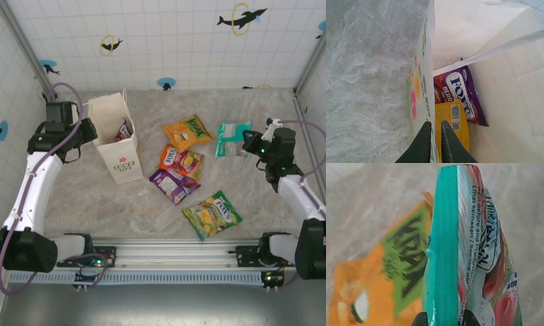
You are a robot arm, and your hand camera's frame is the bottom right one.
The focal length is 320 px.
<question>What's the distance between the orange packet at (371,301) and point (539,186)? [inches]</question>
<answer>8.1 inches</answer>
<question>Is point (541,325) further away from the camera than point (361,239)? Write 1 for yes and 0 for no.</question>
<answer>0</answer>
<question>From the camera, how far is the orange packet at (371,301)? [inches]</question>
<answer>12.8 inches</answer>
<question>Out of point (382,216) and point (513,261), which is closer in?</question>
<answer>point (513,261)</answer>
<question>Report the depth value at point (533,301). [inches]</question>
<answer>10.8 inches</answer>
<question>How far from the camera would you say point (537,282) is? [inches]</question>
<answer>11.0 inches</answer>
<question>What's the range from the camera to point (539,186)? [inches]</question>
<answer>12.7 inches</answer>
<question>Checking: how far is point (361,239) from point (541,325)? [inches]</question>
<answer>12.1 inches</answer>
